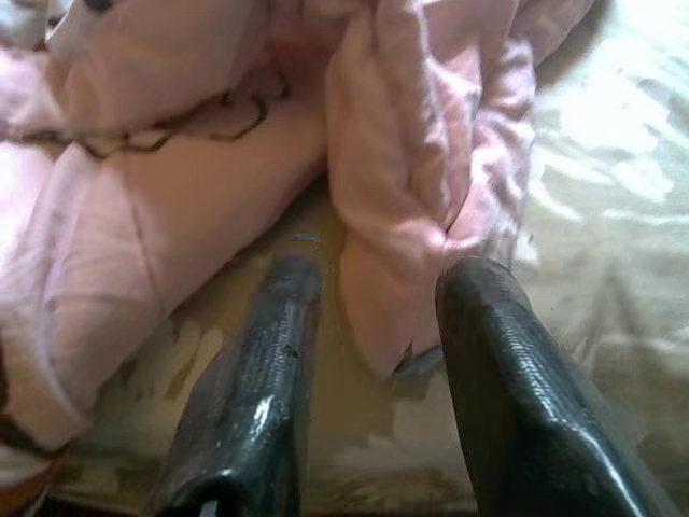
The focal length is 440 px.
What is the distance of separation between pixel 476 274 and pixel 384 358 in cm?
7.7

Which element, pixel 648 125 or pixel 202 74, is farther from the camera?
pixel 648 125

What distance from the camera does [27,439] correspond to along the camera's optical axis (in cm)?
13.4

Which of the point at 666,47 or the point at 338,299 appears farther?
the point at 666,47

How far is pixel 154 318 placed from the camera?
0.490ft

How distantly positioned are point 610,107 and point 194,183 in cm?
20.9

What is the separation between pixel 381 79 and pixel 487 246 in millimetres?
65

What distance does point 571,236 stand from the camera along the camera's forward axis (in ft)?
0.594

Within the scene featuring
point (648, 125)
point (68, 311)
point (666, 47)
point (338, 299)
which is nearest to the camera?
point (68, 311)

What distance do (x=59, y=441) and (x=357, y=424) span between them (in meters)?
0.102

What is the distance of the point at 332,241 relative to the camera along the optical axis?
165 millimetres

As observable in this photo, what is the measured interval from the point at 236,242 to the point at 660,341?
0.167 meters

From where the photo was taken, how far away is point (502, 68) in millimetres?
189

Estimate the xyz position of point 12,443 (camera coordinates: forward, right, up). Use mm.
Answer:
(133, -105, -57)

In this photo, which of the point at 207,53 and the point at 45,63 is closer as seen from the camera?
the point at 207,53

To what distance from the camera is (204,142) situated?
159 mm

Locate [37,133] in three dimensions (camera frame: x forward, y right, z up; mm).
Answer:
(169, -124, 50)

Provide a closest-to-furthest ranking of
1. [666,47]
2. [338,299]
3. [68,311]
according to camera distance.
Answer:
[68,311] < [338,299] < [666,47]

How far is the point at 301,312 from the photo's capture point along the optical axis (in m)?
0.073

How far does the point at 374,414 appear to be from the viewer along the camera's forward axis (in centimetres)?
16.6

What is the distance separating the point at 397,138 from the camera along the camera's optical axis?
0.136 meters

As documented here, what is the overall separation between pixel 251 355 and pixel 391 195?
89mm

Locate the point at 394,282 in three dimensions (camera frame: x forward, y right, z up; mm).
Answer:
(141, 15, -8)
